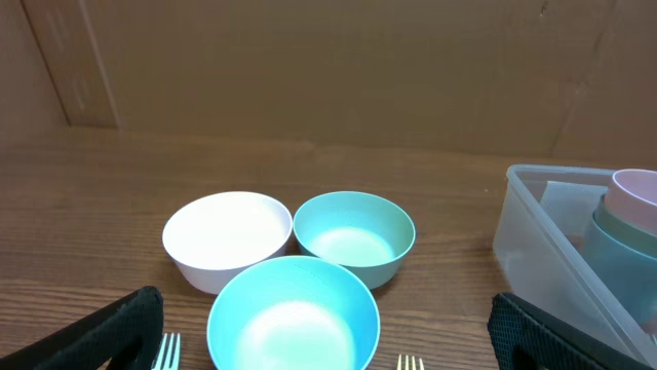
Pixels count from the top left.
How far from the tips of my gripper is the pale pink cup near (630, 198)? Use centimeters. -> 27.1 centimeters
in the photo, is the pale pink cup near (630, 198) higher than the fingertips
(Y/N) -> Y
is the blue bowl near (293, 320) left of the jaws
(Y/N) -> Y
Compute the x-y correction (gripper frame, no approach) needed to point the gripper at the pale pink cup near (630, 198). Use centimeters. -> right 22.4 centimeters, down 4.4 centimeters
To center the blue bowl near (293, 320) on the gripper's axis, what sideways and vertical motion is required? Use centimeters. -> left 3.0 centimeters, down 15.1 centimeters
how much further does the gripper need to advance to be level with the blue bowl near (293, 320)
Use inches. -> 5.1 inches
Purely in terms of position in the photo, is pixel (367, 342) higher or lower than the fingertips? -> lower
